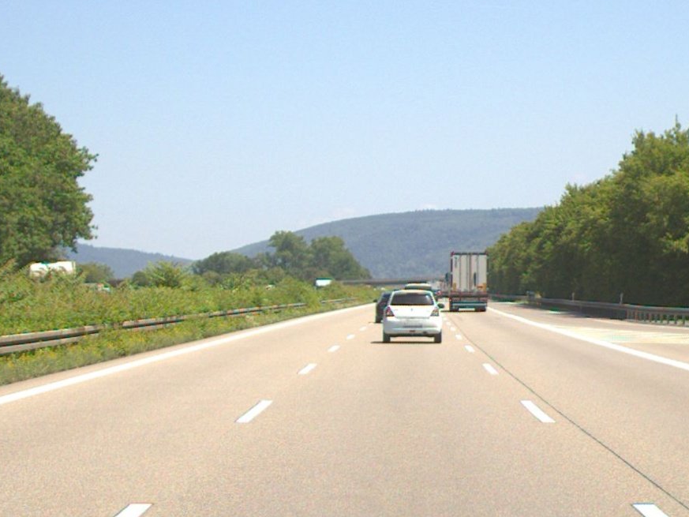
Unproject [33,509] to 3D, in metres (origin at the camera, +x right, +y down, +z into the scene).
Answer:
(-2.14, 1.72, 18.69)

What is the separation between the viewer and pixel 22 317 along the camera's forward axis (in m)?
51.6

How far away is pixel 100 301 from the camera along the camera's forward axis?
197 feet

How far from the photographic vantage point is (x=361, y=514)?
18.2 meters

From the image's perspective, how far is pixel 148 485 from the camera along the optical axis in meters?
20.8

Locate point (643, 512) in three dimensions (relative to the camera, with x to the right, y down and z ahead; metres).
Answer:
(2.04, 1.72, 18.40)

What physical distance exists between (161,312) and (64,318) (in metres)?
18.2

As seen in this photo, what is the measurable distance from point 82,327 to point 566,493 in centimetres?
3520

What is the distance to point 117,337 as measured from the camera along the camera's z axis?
57.8m

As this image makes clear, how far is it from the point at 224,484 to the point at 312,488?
27.7 inches

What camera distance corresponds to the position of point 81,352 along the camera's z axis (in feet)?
165

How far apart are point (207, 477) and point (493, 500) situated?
3.21 meters

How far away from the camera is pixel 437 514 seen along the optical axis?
18.3m

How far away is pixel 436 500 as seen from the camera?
19634 millimetres

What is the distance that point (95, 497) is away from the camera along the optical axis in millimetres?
19831

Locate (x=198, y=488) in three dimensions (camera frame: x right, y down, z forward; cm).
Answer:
(-111, 174, 2058)
